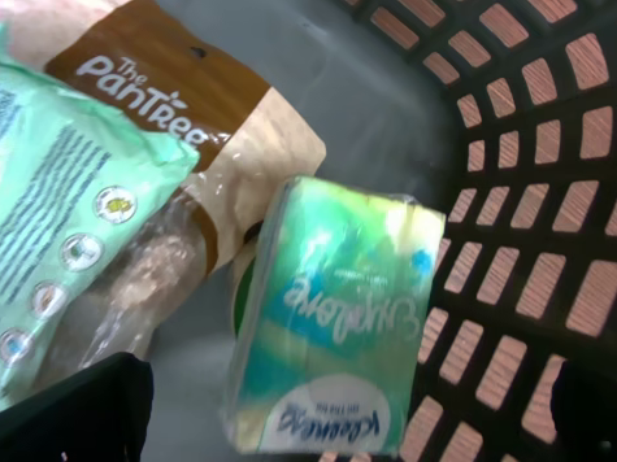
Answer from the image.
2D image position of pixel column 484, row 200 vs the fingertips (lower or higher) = Higher
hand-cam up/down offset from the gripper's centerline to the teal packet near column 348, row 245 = Up: 2 centimeters
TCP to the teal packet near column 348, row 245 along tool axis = 3 centimeters
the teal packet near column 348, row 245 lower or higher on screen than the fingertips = Higher
